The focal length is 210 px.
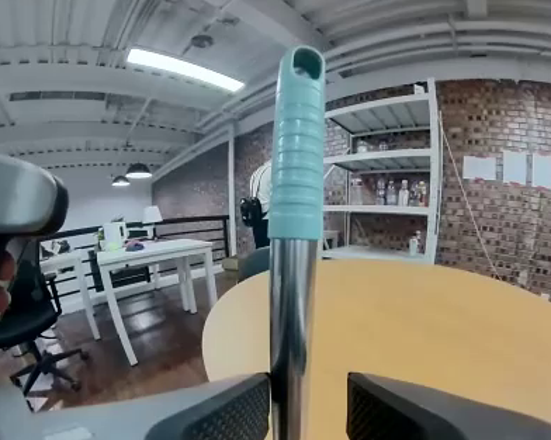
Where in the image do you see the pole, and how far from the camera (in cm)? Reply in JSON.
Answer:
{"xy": [288, 338], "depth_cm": 9.7}

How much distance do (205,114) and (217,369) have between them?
14.136 ft

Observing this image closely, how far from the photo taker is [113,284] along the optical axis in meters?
2.700

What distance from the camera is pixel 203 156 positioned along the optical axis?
4667mm

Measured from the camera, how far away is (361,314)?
40.1 cm

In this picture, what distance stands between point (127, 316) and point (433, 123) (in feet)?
11.038

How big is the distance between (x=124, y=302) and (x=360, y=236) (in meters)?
3.086

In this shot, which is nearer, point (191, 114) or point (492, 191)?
point (492, 191)

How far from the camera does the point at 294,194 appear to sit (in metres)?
0.103

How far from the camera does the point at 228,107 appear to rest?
3190 millimetres

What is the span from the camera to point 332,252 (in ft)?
6.250

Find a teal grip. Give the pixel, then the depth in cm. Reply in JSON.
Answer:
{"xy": [297, 125], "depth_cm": 10.7}

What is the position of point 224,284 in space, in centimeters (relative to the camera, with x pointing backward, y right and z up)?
(-298.7, -76.5, -91.2)

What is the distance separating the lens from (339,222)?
8.067 ft

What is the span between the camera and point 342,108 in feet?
5.721

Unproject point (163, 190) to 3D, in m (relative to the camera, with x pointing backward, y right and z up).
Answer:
(-6.437, -3.409, 0.987)

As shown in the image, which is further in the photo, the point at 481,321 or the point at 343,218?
the point at 343,218

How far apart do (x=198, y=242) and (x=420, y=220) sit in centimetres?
206.1

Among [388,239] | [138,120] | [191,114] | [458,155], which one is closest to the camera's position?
[458,155]
